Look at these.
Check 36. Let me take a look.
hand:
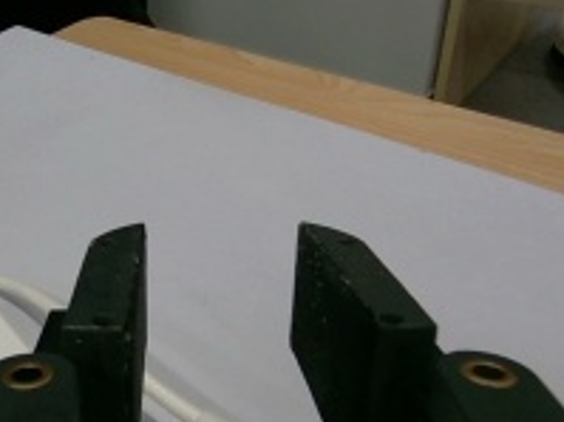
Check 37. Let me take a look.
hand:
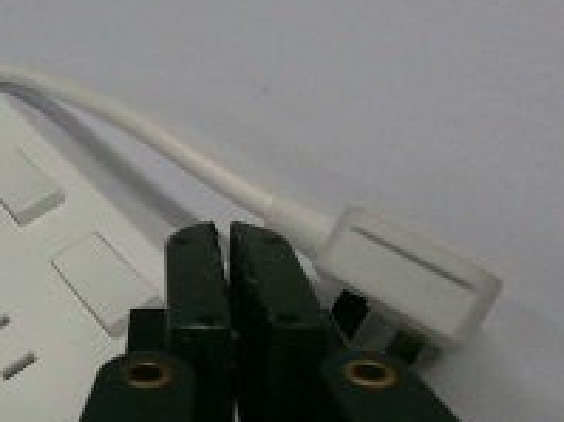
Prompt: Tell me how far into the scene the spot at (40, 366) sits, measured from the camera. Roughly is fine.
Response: 0.12 m

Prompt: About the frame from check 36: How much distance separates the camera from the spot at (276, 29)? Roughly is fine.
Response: 1.57 m

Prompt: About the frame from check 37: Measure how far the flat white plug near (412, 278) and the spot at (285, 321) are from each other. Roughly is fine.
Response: 0.06 m

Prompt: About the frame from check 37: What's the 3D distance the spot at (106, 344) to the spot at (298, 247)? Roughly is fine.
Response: 0.05 m

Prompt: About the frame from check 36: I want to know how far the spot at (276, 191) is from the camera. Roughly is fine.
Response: 0.36 m

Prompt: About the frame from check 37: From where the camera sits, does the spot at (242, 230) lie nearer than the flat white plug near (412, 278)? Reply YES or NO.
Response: YES

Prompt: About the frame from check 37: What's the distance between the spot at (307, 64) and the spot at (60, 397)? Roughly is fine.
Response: 0.16 m

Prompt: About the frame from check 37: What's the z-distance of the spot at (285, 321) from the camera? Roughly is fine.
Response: 0.08 m

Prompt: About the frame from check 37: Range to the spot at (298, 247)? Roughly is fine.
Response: 0.15 m

